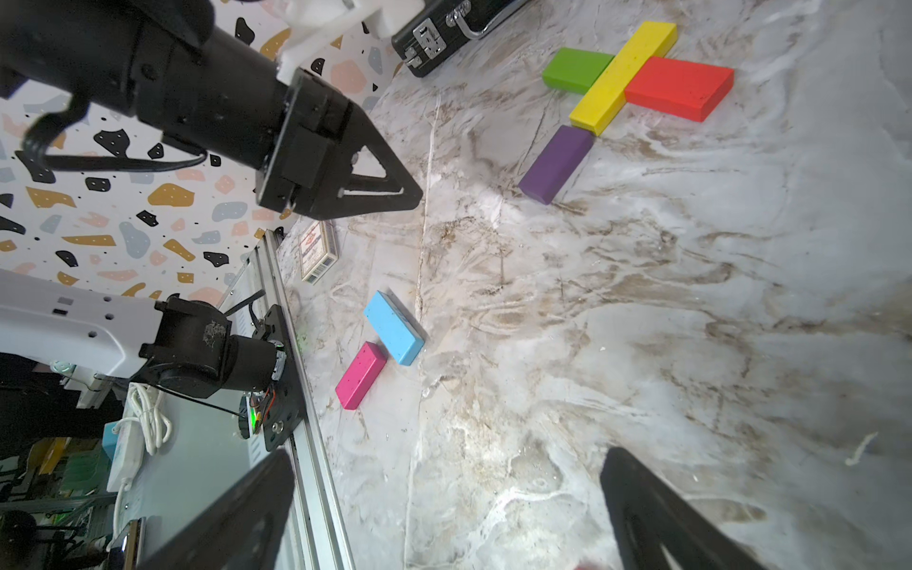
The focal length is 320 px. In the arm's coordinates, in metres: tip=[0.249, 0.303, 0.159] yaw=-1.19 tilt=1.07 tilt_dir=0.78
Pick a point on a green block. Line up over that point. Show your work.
Green block: at (574, 68)
Spot straight below the gripper: (585, 464)
Offset right in the picture ≈ 0.051 m (measured parallel to the ground, though from here the point appears left of the landing spot)
Offset up in the picture ≈ 0.297 m
Picture right, in the arm's axes = (cos(yaw), sin(yaw)) = (cos(-1.19), sin(-1.19)) = (0.372, -0.928)
Picture up, in the arm's axes = (-sin(yaw), cos(yaw)) = (0.928, 0.372)
Move = offset right · picture right + offset up · picture up = 0.051 · (0.372, -0.928) + 0.297 · (0.928, 0.372) = (0.295, 0.063) m
Goal = tip + move = (0.249, 0.303) + (0.295, 0.063) = (0.544, 0.366) m
Distance to move = √(0.295² + 0.063²) = 0.302 m
Lined up to begin with (within 0.02 m)? 0.302 ≥ 0.02, so no
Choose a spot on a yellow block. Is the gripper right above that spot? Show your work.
Yellow block: at (653, 38)
Spot straight below the gripper: (585, 464)
Offset right in the picture ≈ 0.109 m
Offset up in the picture ≈ 0.278 m
Picture right, in the arm's axes = (cos(yaw), sin(yaw)) = (cos(-1.19), sin(-1.19)) = (0.372, -0.928)
Picture up, in the arm's axes = (-sin(yaw), cos(yaw)) = (0.928, 0.372)
Move = offset right · picture right + offset up · picture up = 0.109 · (0.372, -0.928) + 0.278 · (0.928, 0.372) = (0.299, 0.002) m
Goal = tip + move = (0.249, 0.303) + (0.299, 0.002) = (0.548, 0.305) m
Distance to move = √(0.299² + 0.002²) = 0.299 m
Lined up (within 0.02 m)? 0.299 ≥ 0.02, so no
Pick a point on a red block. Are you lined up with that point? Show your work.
Red block: at (679, 88)
Spot straight below the gripper: (585, 464)
Offset right in the picture ≈ 0.111 m
Offset up in the picture ≈ 0.221 m
Picture right, in the arm's axes = (cos(yaw), sin(yaw)) = (cos(-1.19), sin(-1.19)) = (0.372, -0.928)
Picture up, in the arm's axes = (-sin(yaw), cos(yaw)) = (0.928, 0.372)
Move = offset right · picture right + offset up · picture up = 0.111 · (0.372, -0.928) + 0.221 · (0.928, 0.372) = (0.246, -0.021) m
Goal = tip + move = (0.249, 0.303) + (0.246, -0.021) = (0.495, 0.282) m
Distance to move = √(0.246² + (-0.021)²) = 0.247 m
Lined up (within 0.02 m)? 0.247 ≥ 0.02, so no
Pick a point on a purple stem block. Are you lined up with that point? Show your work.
Purple stem block: at (565, 151)
Spot straight below the gripper: (585, 464)
Offset right in the picture ≈ 0.029 m (measured parallel to the ground, though from here the point appears left of the landing spot)
Offset up in the picture ≈ 0.215 m
Picture right, in the arm's axes = (cos(yaw), sin(yaw)) = (cos(-1.19), sin(-1.19)) = (0.372, -0.928)
Picture up, in the arm's axes = (-sin(yaw), cos(yaw)) = (0.928, 0.372)
Move = offset right · picture right + offset up · picture up = 0.029 · (0.372, -0.928) + 0.215 · (0.928, 0.372) = (0.210, 0.053) m
Goal = tip + move = (0.249, 0.303) + (0.210, 0.053) = (0.459, 0.356) m
Distance to move = √(0.210² + 0.053²) = 0.217 m
Lined up (within 0.02 m)? 0.217 ≥ 0.02, so no
